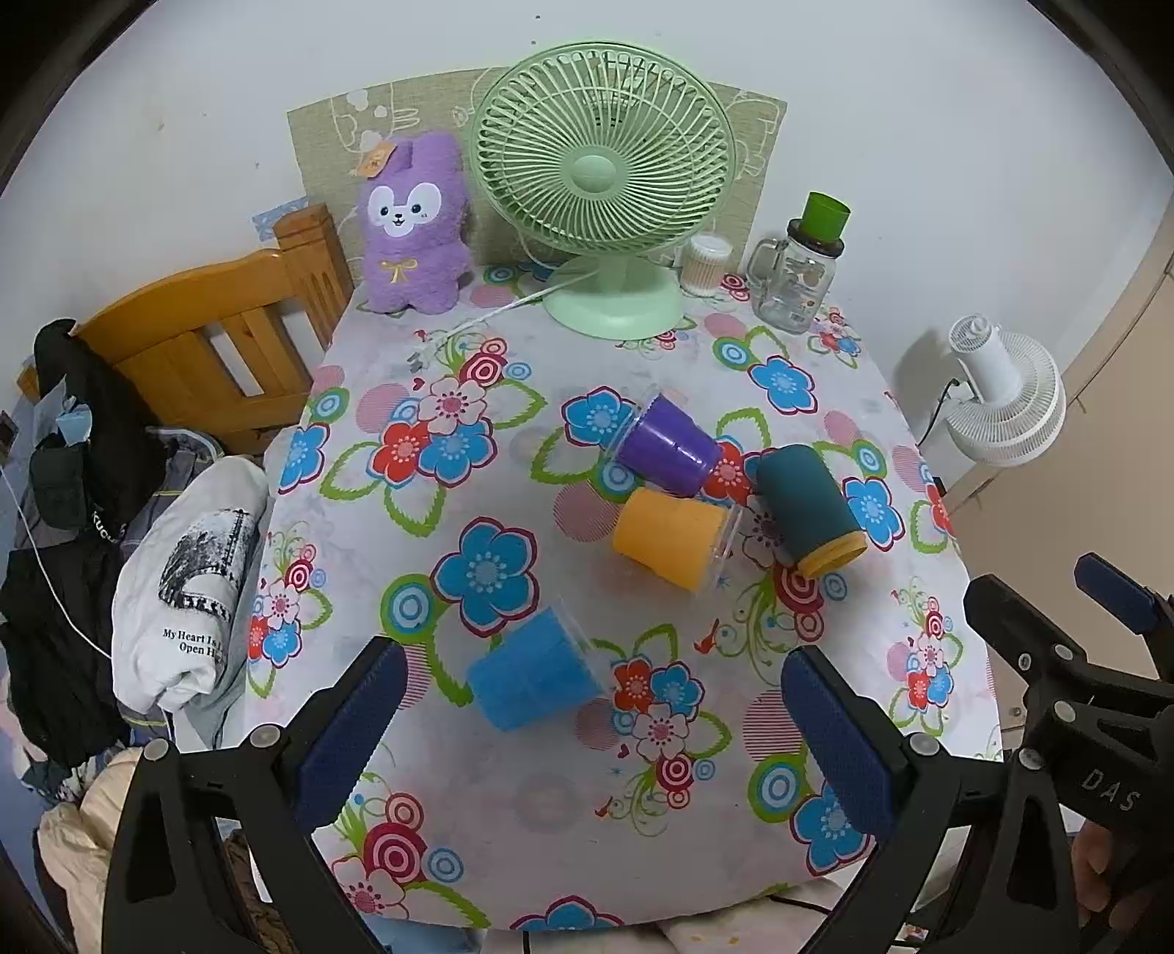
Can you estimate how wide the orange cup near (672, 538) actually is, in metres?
0.074 metres.
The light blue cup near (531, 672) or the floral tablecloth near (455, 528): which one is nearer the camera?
The light blue cup.
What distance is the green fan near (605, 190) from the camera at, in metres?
0.286 metres.
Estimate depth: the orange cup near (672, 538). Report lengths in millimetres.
304 millimetres.
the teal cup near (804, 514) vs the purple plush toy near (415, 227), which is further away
The purple plush toy.
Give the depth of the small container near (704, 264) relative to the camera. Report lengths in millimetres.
493 millimetres.
